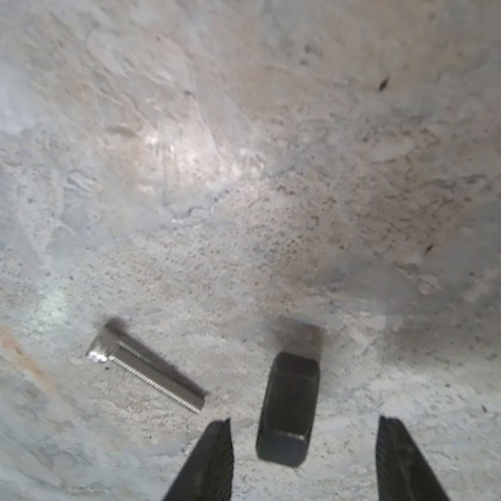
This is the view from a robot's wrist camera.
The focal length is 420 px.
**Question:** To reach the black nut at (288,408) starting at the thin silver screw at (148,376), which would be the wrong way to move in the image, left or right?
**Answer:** left

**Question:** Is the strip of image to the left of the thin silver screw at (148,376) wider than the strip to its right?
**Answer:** no

